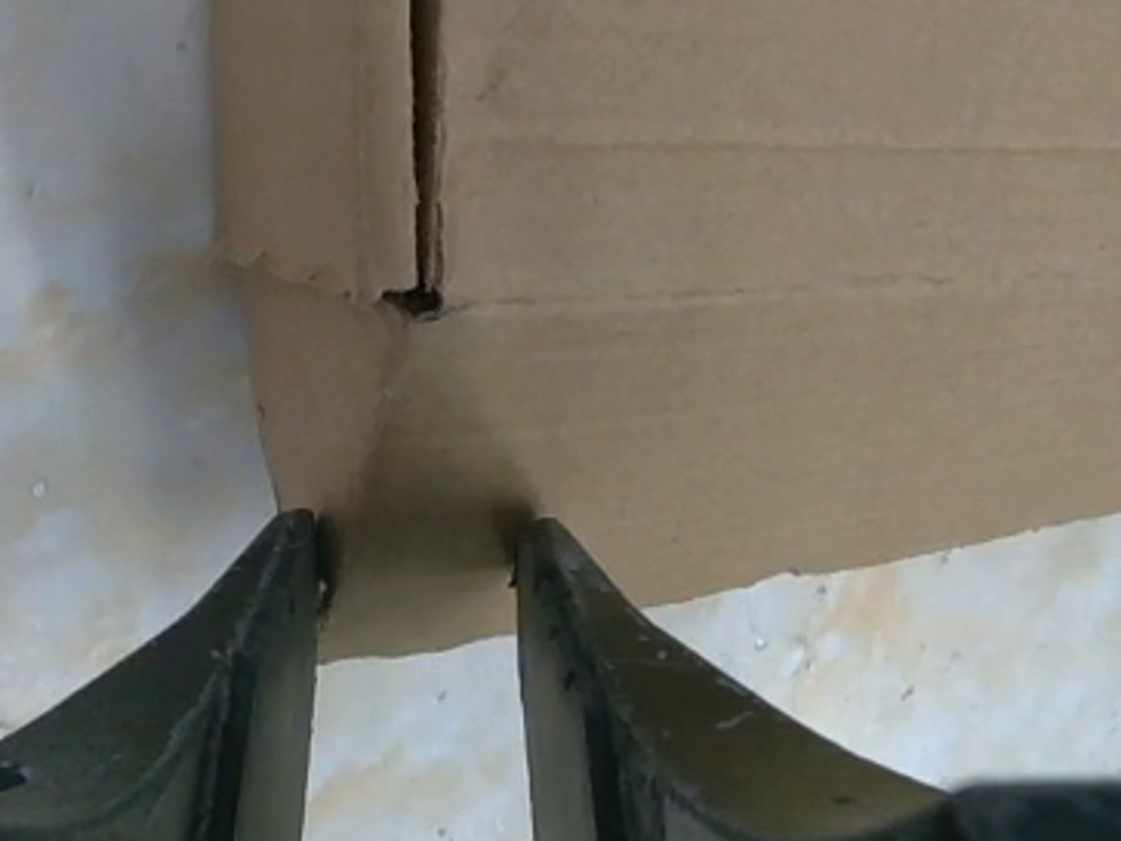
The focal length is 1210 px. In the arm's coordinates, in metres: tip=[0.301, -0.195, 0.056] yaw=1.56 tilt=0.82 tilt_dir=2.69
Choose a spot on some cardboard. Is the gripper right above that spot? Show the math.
Cardboard: at (811, 93)
Going straight down, the gripper lands at: (432, 551)
Gap right in the image: about 0.035 m
Gap up in the image: about 0.053 m
Image right, in the arm's axes = (cos(yaw), sin(yaw)) = (cos(1.56), sin(1.56)) = (0.011, 1.000)
Image up, in the arm's axes = (-sin(yaw), cos(yaw)) = (-1.000, 0.011)
Move = gap right * image right + gap up * image up = 0.035 * (0.011, 1.000) + 0.053 * (-1.000, 0.011) = (-0.053, 0.036) m
Target = tip + move = (0.301, -0.195) + (-0.053, 0.036) = (0.248, -0.159) m
Length of the move = sqrt((-0.053)^2 + 0.036^2) = 0.064 m
Lined up (within 0.02 m)? 0.064 >= 0.02, so no
